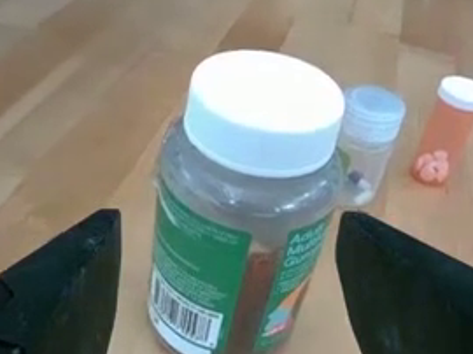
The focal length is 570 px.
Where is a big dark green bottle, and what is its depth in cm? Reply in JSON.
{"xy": [247, 216], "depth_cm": 17.7}
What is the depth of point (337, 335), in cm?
24.1
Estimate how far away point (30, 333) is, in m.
0.06
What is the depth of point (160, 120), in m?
0.36
